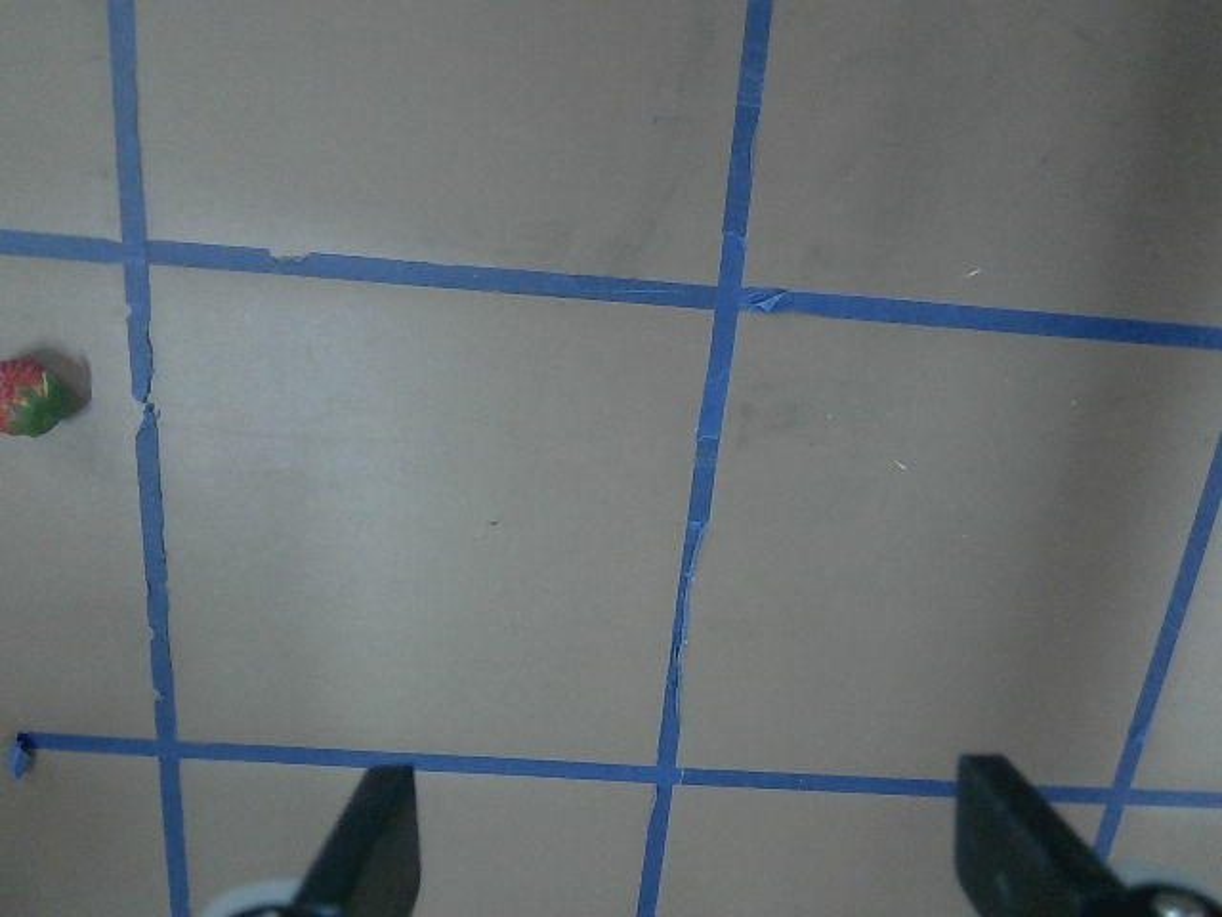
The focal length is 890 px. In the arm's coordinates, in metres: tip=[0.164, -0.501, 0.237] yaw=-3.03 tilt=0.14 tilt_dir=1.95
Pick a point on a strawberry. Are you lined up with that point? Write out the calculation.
Strawberry: pixel (35, 400)
Going straight down, the gripper lands at: (624, 463)
Error right in the picture ≈ -0.235 m
Error up in the picture ≈ 0.041 m
Picture right, in the arm's axes = (cos(yaw), sin(yaw)) = (cos(-3.03), sin(-3.03)) = (-0.994, -0.111)
Picture up, in the arm's axes = (-sin(yaw), cos(yaw)) = (0.111, -0.994)
Move = error right × picture right + error up × picture up = -0.235 × (-0.994, -0.111) + 0.041 × (0.111, -0.994) = (0.238, -0.015) m
Target = tip + move = (0.164, -0.501) + (0.238, -0.015) = (0.402, -0.516) m
Distance to move = √(0.238² + (-0.015)²) = 0.238 m
Lined up (within 0.02 m)? 0.238 ≥ 0.02, so no
